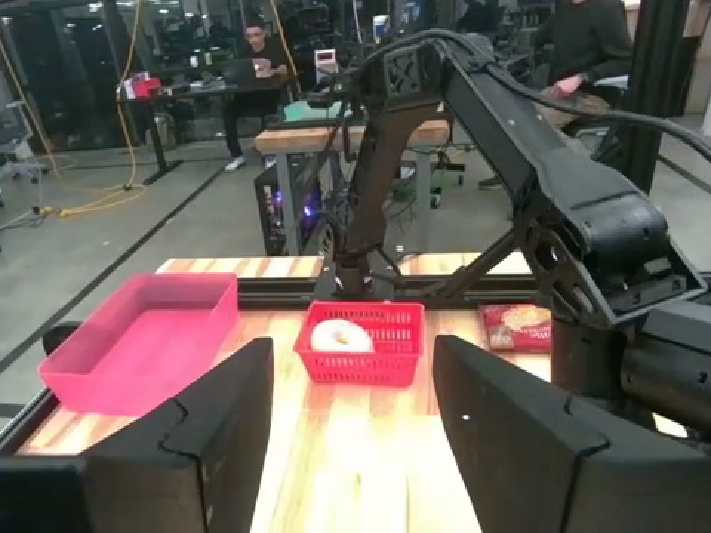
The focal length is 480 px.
Input: distance from camera to pixel [316, 142]? Use m.
Output: Somewhere near 2.02 meters.
Input: Estimate, in the real 3D scene, the distance from pixel [489, 222] to pixel [221, 471]. Use m.
Output: approx 3.28 meters
Input: depth from camera for pixel [489, 222]
Use m.
Output: I'd say 3.21 meters.
Input: Which would the camera see as farther away: pixel [61, 418] or pixel [42, 324]?
Output: Pixel [42, 324] is the more distant one.
